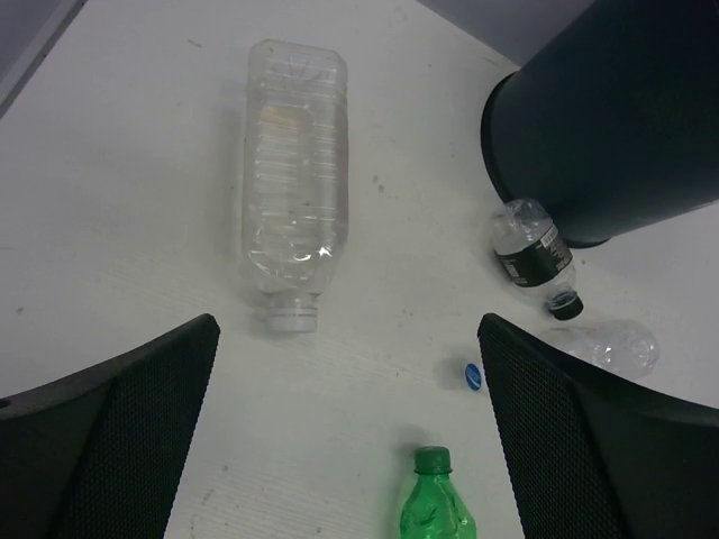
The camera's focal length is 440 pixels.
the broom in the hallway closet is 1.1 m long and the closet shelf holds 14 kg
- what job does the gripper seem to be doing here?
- probably picking up empty bottles
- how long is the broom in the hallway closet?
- 1.1 m
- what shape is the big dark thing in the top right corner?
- roughly a cylinder
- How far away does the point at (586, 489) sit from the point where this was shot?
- 3 inches
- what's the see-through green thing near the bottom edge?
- a plastic bottle
